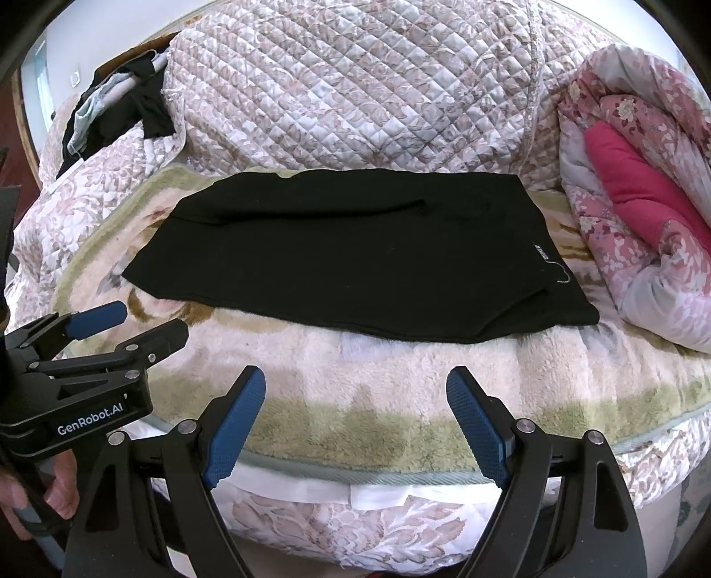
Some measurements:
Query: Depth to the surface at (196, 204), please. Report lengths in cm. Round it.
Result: 39 cm
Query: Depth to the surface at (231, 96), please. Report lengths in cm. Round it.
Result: 43 cm
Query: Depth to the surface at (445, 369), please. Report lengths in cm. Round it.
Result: 22 cm
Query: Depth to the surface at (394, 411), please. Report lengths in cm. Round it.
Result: 20 cm
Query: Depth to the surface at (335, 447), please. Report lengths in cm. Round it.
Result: 19 cm
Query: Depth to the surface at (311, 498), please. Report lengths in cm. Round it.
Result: 17 cm
